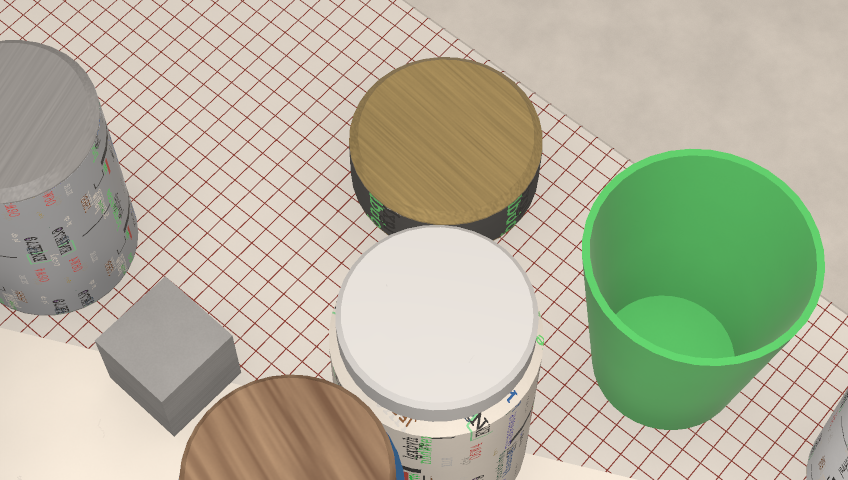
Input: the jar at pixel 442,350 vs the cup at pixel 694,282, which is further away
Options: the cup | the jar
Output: the cup
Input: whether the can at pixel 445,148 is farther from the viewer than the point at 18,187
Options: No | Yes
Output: Yes
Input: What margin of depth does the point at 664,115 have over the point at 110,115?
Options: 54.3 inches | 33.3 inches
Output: 33.3 inches
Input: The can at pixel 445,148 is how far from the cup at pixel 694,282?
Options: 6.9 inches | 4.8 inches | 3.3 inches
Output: 4.8 inches
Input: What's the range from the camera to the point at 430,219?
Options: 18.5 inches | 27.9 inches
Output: 27.9 inches
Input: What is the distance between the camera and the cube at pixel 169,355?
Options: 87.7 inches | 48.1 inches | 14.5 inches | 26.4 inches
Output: 26.4 inches
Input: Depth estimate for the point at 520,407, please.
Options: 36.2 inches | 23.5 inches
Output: 23.5 inches
